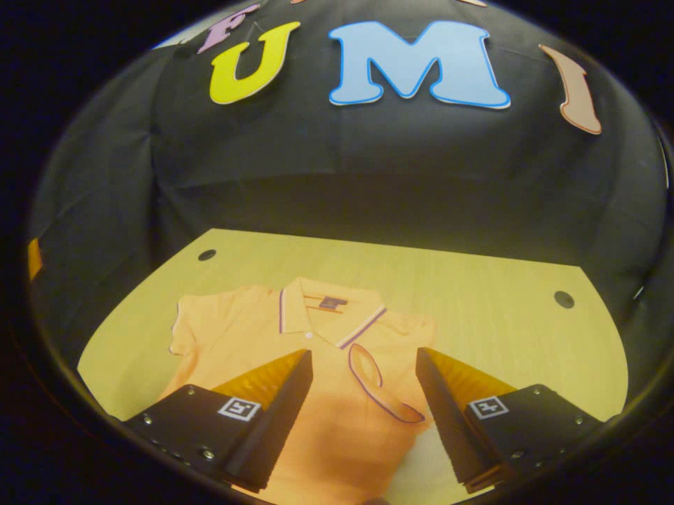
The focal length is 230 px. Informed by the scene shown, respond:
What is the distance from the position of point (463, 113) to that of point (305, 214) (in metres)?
0.42

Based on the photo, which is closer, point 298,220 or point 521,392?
point 521,392

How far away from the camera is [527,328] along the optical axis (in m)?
0.23

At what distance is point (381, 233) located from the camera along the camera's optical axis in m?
0.48

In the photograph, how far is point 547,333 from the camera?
20.9cm

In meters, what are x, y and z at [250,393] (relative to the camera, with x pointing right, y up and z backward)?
(-0.046, -0.078, -0.084)

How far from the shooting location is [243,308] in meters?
0.34

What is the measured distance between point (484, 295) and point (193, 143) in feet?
2.90

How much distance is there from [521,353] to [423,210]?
1.130ft

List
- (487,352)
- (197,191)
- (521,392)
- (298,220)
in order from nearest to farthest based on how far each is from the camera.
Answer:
1. (521,392)
2. (487,352)
3. (298,220)
4. (197,191)

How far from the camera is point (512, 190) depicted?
31.8 cm

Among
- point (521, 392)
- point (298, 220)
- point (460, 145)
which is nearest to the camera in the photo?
point (521, 392)

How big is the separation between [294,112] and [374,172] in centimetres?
24.3

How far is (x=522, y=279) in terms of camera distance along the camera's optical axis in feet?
1.06

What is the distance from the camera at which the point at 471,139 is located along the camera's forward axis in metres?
0.30

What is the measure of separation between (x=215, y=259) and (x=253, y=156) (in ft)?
0.99

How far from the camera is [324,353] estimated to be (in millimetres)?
268

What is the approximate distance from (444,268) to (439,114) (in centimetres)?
33.4

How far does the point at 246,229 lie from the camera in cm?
61.4

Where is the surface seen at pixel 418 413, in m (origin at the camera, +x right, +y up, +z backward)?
(0.078, -0.192, -0.166)

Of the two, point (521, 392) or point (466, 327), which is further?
point (466, 327)

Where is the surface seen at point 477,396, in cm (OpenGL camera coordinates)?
(6.2, -7.6, -6.7)

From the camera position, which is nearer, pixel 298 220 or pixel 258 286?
pixel 258 286
